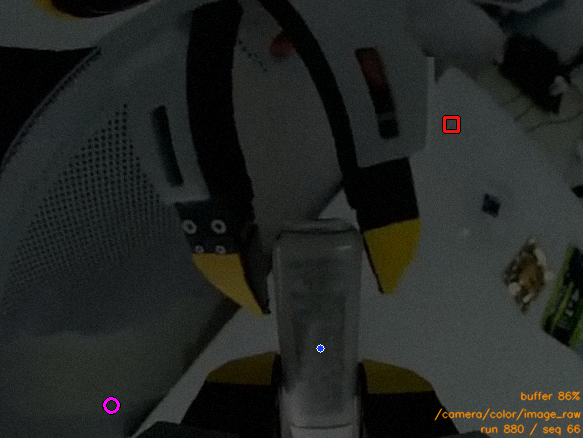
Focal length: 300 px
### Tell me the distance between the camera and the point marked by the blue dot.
Around 3.7 in.

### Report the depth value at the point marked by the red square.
Around 11.0 in.

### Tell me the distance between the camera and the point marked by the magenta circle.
Around 9.9 in.

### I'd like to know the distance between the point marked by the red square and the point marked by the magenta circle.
Around 19.4 in.

